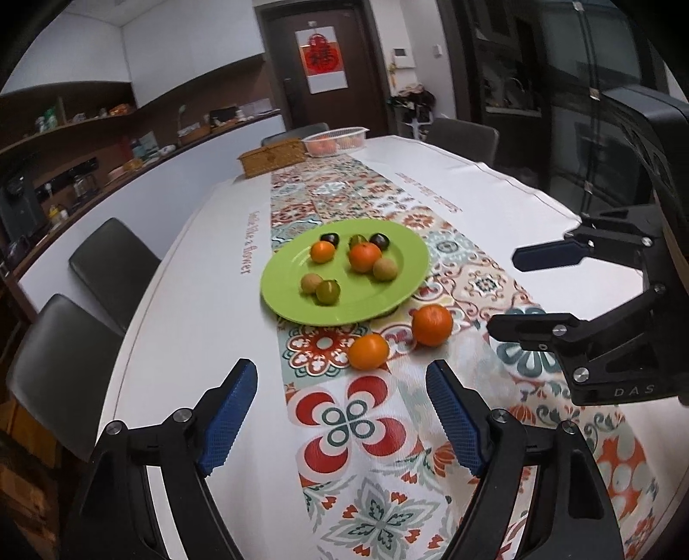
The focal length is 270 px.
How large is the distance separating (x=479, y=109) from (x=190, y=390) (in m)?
2.23

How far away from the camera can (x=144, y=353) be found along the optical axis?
12.28 inches

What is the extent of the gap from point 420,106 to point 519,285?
6.817 ft

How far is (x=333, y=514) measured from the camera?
0.14 m

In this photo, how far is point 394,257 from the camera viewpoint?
1.134 ft

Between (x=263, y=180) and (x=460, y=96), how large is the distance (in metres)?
1.62

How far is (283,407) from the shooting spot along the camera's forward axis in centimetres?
22.3

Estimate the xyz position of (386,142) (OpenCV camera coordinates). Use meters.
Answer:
(0.190, -0.636, 0.982)

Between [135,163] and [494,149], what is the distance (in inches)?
88.81

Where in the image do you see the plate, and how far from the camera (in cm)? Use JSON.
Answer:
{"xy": [280, 280], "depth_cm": 34.2}

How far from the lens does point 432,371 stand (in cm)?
11.1

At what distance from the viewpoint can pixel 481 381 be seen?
20.1 centimetres

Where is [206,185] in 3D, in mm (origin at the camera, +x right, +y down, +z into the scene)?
(-1021, -813, 1707)

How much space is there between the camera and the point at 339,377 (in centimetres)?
23.7

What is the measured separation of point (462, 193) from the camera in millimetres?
482

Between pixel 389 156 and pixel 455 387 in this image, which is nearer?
pixel 455 387

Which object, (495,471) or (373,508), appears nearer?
(495,471)
